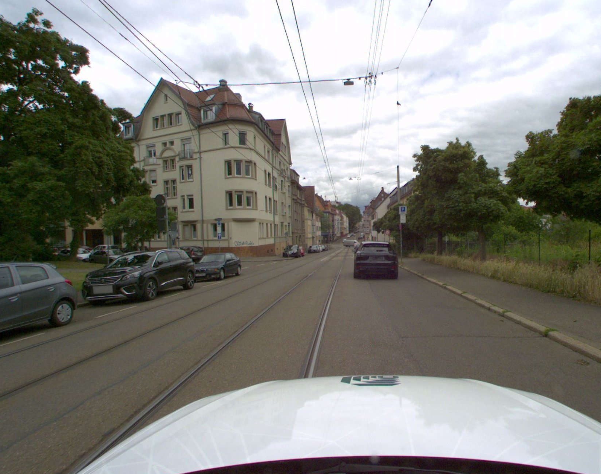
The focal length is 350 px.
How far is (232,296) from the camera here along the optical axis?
11.2 metres

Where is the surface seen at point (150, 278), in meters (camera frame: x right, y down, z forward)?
(-4.75, 1.35, 12.66)

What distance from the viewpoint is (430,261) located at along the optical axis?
23.6 m

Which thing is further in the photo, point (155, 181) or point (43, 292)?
point (155, 181)

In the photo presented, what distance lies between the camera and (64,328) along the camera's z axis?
8.09 metres

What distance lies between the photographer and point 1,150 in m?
14.9

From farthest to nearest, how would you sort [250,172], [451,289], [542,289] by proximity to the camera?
[250,172] > [451,289] > [542,289]

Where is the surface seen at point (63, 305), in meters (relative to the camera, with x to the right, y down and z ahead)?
(-5.10, 1.51, 8.94)

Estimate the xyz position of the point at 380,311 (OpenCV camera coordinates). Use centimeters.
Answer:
(184, 165, 770)

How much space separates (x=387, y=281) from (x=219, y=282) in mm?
7806

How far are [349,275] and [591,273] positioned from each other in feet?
34.3

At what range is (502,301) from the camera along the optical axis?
7940 mm

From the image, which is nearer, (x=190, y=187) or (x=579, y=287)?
(x=579, y=287)

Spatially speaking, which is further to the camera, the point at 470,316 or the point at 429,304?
the point at 429,304

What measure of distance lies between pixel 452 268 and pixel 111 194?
15.8m

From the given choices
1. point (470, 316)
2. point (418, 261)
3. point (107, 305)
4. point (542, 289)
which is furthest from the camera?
point (418, 261)

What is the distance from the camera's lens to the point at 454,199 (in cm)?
1425

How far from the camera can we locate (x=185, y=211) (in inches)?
1688

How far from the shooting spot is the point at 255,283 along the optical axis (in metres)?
14.9

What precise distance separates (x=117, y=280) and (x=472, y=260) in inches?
604

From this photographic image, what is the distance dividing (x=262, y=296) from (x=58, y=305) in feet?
15.2

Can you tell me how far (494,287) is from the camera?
10185 millimetres

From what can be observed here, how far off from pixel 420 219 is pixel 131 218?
17.5m
